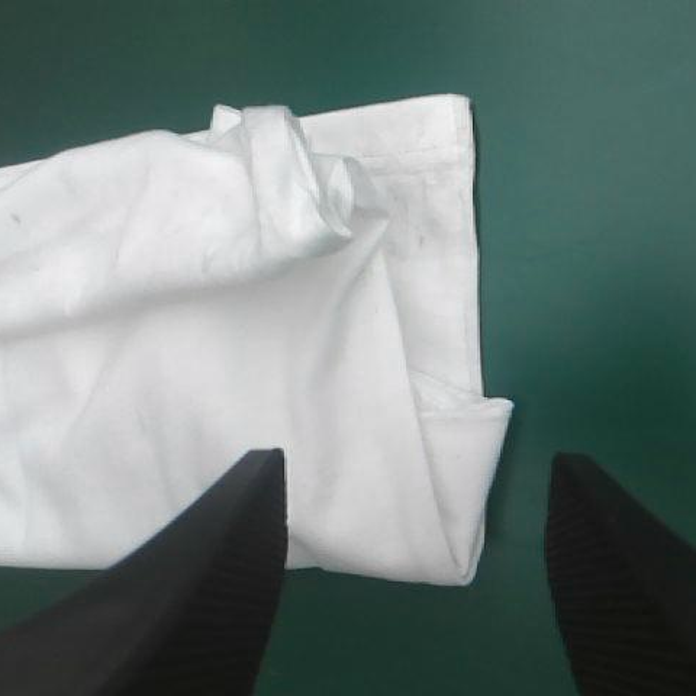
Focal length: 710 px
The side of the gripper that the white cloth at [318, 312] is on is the left.
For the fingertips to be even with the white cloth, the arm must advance 12 cm.
